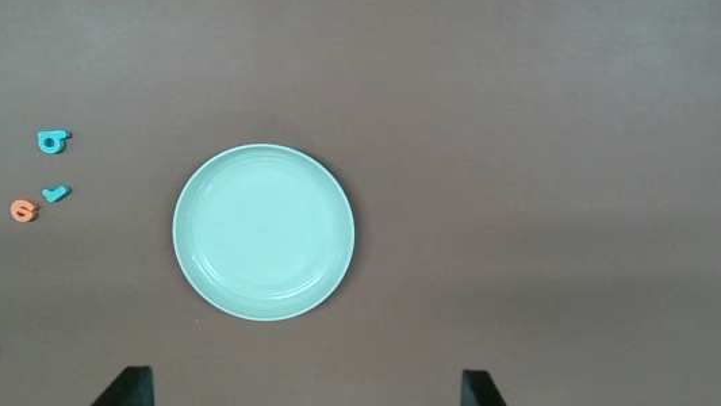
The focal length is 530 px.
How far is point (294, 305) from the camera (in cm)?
59.4
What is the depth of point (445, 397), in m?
0.630
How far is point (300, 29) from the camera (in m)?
0.562
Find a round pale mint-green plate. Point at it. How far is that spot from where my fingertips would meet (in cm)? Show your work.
Where the fingertips would meet: at (312, 382), depth ≈ 16.4 cm
Round pale mint-green plate: at (264, 229), depth ≈ 59.3 cm
Forward = object depth - fingertip depth = 59.3 - 16.4 = 42.9 cm
Right of the fingertips ≈ -8.2 cm
Down from the fingertips ≈ -1.7 cm
Total distance = √(forward² + right² + down²) = √(42.9² + (-8.2)² + (-1.7)²) = 43.7 cm
